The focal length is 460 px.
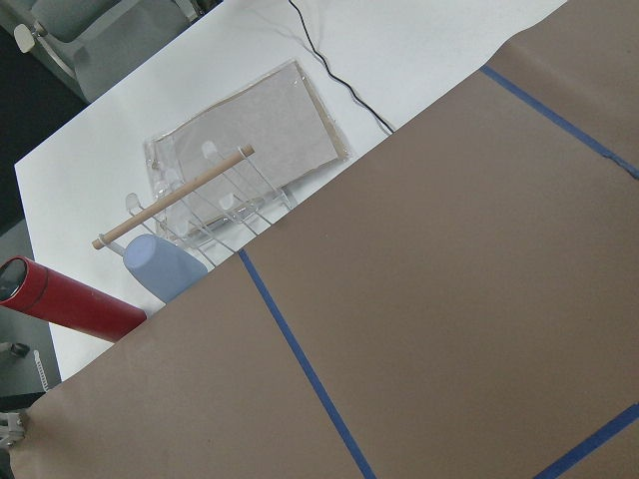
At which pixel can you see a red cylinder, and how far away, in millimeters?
[70,310], 603 millimeters

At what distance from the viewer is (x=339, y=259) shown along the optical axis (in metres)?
0.564

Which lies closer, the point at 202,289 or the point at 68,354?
the point at 202,289

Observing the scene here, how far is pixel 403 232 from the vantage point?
55.0 centimetres

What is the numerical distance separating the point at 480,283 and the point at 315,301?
188 mm

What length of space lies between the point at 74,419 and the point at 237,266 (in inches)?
11.29

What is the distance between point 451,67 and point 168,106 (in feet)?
1.867

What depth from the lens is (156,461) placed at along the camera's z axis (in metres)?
0.534

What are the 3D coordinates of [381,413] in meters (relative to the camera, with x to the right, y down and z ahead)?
(0.063, 0.174, 0.472)

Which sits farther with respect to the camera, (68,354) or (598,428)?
(68,354)

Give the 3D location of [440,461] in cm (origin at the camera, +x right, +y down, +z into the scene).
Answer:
(11.3, 20.6, 43.6)

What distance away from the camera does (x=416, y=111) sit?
0.750 metres

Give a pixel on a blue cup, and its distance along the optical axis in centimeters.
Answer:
(165,263), 60.8 centimeters

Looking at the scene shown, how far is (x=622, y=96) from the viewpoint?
0.526 meters

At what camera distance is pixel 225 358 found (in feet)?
1.837

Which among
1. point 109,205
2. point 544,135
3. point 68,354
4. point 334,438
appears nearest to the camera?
point 334,438

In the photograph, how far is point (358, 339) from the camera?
513mm

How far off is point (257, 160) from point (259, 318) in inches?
13.57

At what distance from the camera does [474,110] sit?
587 mm
